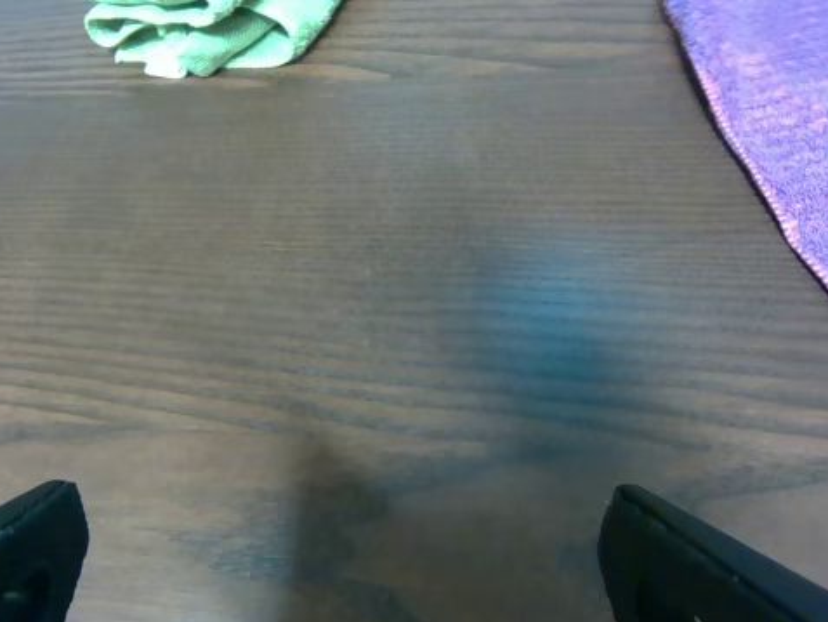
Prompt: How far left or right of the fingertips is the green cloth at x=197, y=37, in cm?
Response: left: 7.1 cm

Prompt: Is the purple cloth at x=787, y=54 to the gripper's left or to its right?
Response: right

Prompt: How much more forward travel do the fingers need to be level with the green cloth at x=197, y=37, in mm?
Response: 245 mm

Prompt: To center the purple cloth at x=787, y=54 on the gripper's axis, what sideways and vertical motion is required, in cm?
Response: right: 19.8 cm; up: 6.7 cm

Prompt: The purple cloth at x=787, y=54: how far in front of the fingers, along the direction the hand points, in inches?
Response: 7.9 in

